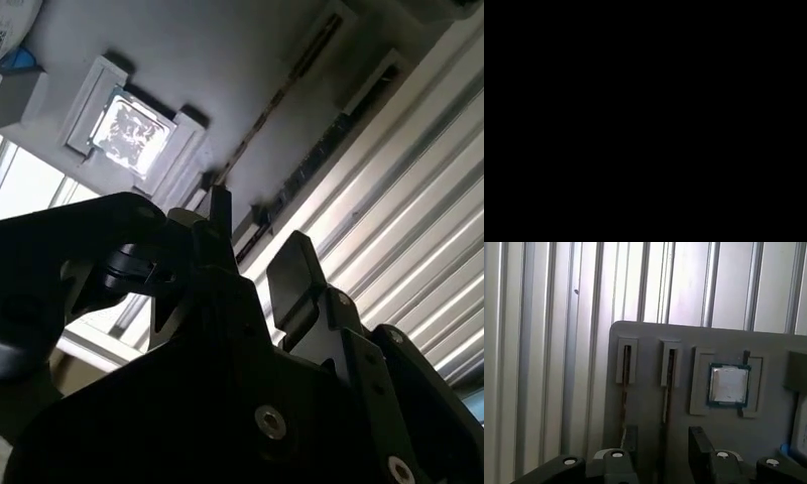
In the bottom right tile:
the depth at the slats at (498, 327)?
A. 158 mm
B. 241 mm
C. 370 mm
B

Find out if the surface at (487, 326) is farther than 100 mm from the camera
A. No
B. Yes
B

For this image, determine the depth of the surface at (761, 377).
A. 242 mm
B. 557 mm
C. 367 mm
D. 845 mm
A

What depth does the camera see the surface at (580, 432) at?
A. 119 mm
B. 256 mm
B

